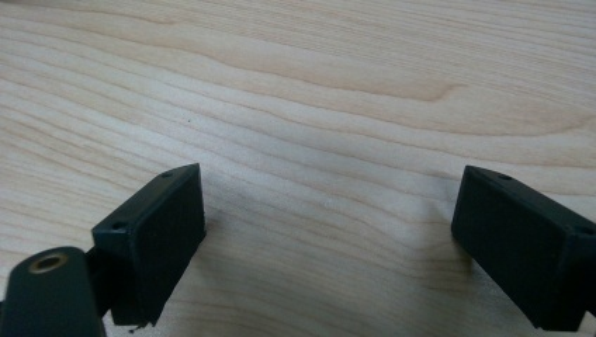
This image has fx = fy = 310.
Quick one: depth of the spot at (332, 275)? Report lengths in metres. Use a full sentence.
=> Relative to the camera, the spot at (332, 275) sits at a depth of 0.093 m.
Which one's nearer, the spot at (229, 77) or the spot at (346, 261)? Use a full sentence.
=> For the spot at (229, 77) versus the spot at (346, 261), closer to the camera is the spot at (346, 261).
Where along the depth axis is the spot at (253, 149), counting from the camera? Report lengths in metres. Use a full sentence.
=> The distance between the camera and the spot at (253, 149) comes out to 0.115 m.
